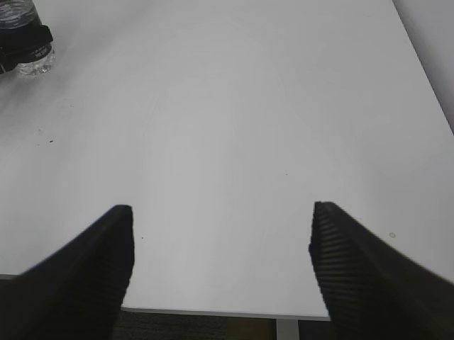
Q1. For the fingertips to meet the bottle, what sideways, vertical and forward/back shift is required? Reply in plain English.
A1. 0.239 meters to the left, 0.056 meters up and 0.356 meters forward, gripper frame.

